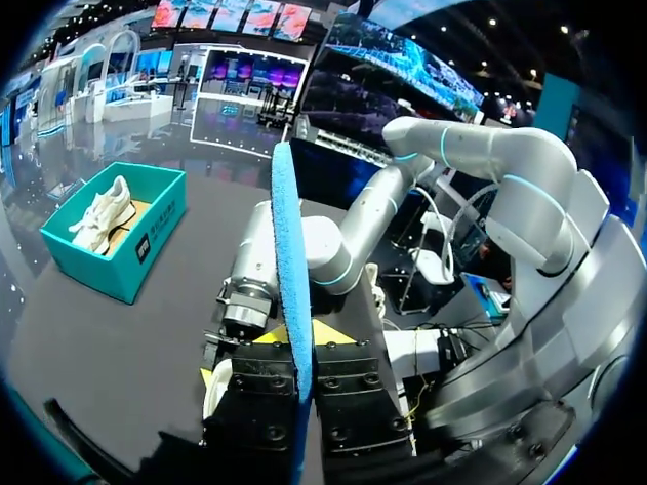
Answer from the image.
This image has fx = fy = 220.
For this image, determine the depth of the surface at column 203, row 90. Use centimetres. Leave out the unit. 395.9
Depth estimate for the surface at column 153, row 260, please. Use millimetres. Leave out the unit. 410
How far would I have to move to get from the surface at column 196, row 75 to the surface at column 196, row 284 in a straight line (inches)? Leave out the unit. 235.7
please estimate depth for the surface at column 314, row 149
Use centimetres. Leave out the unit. 206.7
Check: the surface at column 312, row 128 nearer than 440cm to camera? Yes.
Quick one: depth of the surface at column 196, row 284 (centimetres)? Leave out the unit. 43.3
